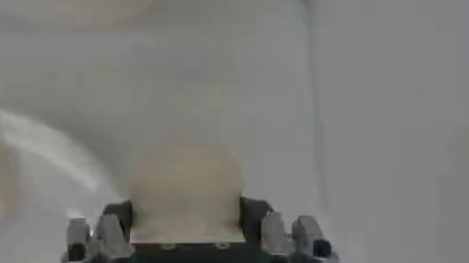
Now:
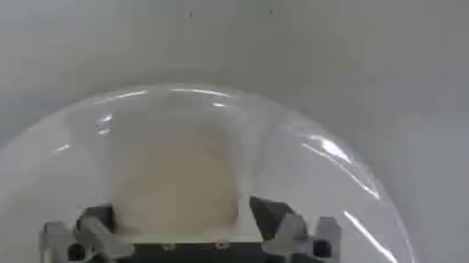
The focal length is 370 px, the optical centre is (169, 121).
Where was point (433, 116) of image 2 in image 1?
[182, 119]
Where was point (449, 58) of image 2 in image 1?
[191, 83]
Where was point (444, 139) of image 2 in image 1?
[189, 135]
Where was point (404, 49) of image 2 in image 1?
[162, 74]
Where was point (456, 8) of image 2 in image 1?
[195, 54]
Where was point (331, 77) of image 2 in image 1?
[113, 87]
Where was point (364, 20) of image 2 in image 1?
[136, 54]
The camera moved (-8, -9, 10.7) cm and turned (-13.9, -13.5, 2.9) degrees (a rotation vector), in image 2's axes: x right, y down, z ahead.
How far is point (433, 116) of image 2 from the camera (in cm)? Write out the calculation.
Match in image 1: (182, 119)
Lens distortion: small
Corrected for the turn = (182, 119) rotated by (13.9, 13.5, -2.9) degrees = (271, 22)
Shift in x = 271 - 433 = -162 px
Pixels from centre = 271 - 169 = 102 px
Depth = (focal length × move right - pixels from centre × move ahead) / shift = (370 × (-8) - 102 × 10.7) / (-162) = (-2960 - 1091.4) / (-162) = -4051.4 / (-162) = 25.0 cm
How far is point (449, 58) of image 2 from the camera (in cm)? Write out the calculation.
Match in image 1: (191, 83)
Lens distortion: too large to triangulate
Depth by eye ≈ 24.3 cm
